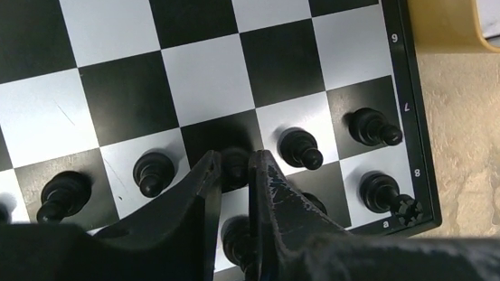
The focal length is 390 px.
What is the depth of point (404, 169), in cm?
17.7
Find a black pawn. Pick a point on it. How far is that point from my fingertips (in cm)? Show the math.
Where the fingertips would meet: pixel (241, 160), depth: about 14.8 cm
Black pawn: pixel (153, 169), depth: about 14.8 cm
Ahead = object depth - fingertip depth = 14.8 - 14.8 = 0.0 cm
Right of the fingertips: about -3.4 cm
Down from the fingertips: about 0.4 cm
Distance = sqrt(ahead^2 + right^2 + down^2) = sqrt(0.0^2 + (-3.4)^2 + 0.4^2) = 3.4 cm
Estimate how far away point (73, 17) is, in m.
0.143
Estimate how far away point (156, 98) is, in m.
0.152
